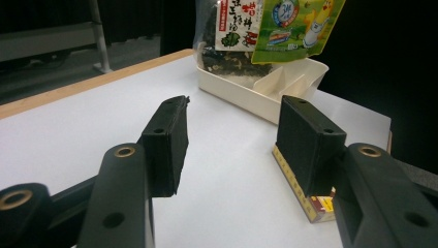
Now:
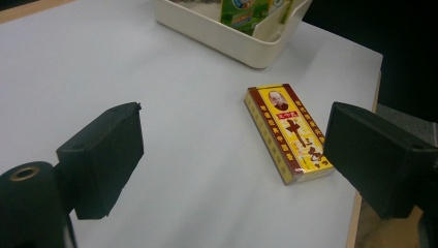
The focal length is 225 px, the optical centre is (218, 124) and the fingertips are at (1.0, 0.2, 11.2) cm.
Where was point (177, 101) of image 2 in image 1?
[218, 150]
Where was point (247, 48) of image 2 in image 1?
[269, 107]
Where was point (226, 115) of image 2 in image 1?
[258, 163]
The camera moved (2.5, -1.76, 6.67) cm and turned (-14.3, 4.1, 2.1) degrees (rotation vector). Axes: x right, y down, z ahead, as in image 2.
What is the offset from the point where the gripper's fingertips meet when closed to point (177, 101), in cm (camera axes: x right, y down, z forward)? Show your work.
Same point in image 1: (218, 150)
Lens distortion: small
Without the rotation = (218, 150) rotated by (14.3, -4.1, -2.1) degrees = (202, 94)
Parallax in x = 202 − 177 = 25 px
Pixels from centre = 202 − 218 = -16 px
Depth = (focal length × move right − pixels from centre × move ahead) ÷ parallax = (225 × 2.5 − (-16) × 6.67) ÷ 25 = (562.5 − (-106.72)) ÷ 25 = 669.22 ÷ 25 = 26.8 cm
Right of the camera = (x − centre x) × depth ÷ focal length = (177 − 218) × 26.8 ÷ 225 = -4.9 cm
Down from the camera = (y − centre y) × depth ÷ focal length = (101 − 124) × 26.8 ÷ 225 = -2.7 cm
From the fingertips = (right, down, depth) − fingertips = (-4.9, -2.7, 26.8) − (1.0, 0.2, 11.2) = (-5.9, -2.9, 15.6) cm
Between the fingers? no
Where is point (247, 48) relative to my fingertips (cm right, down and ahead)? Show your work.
Same point in image 1: (269, 107)
Lens distortion: small
Without the rotation = (269, 107) rotated by (14.3, -4.1, -2.1) degrees = (253, 47)
Parallax in x = 253 − 247 = 6 px, too small to triangulate
Depth by eye ≈ 31.2 cm
Right of the camera = (x − centre x) × depth ÷ focal length = (247 − 218) × 31.2 ÷ 225 = 4.0 cm
Down from the camera = (y − centre y) × depth ÷ focal length = (48 − 124) × 31.2 ÷ 225 = -10.5 cm
From the fingertips = (right, down, depth) − fingertips = (4.0, -10.5, 31.2) − (1.0, 0.2, 11.2) = (3.0, -10.7, 20.0) cm
Between the fingers? no
